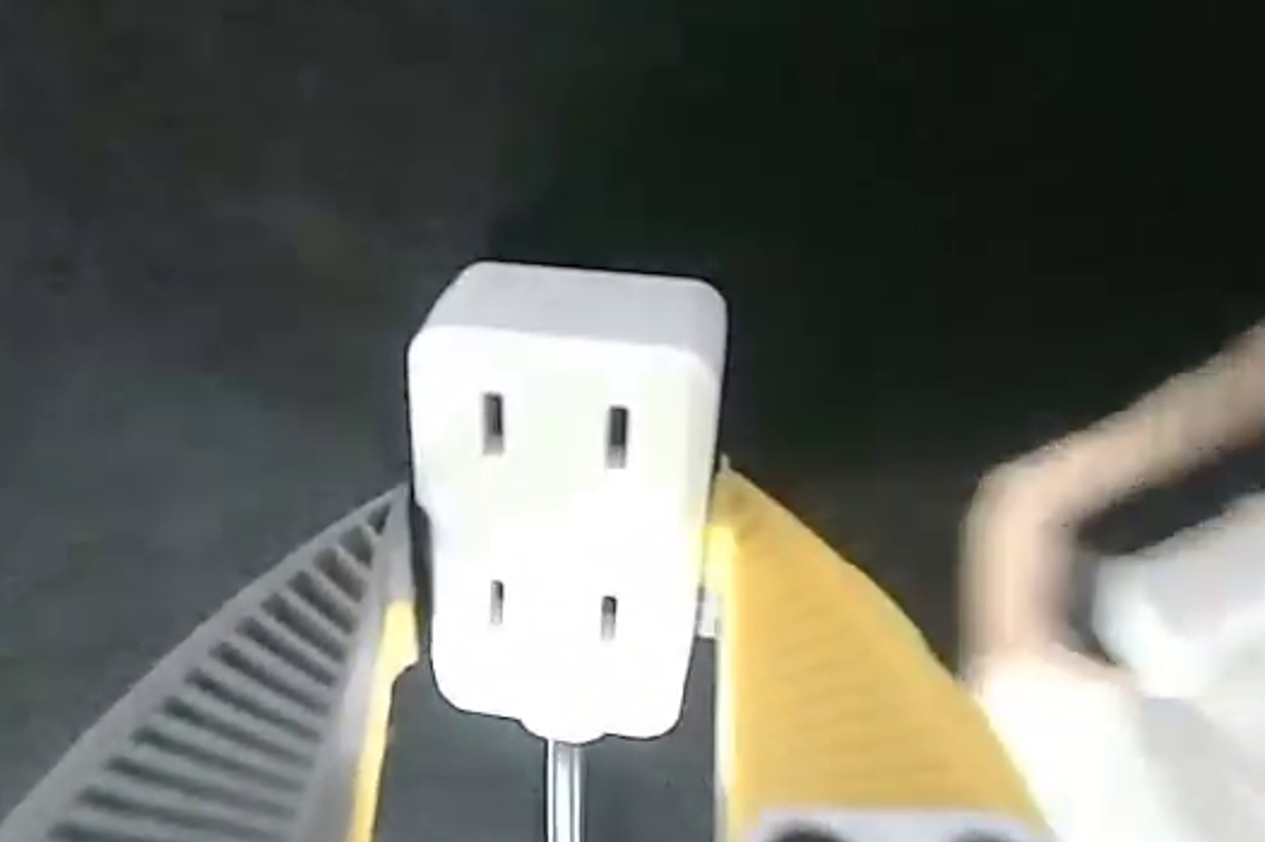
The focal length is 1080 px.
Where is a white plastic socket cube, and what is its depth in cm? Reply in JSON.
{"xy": [563, 386], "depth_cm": 11.5}
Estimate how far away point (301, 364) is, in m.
0.151
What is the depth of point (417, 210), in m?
0.140
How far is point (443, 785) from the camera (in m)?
0.181
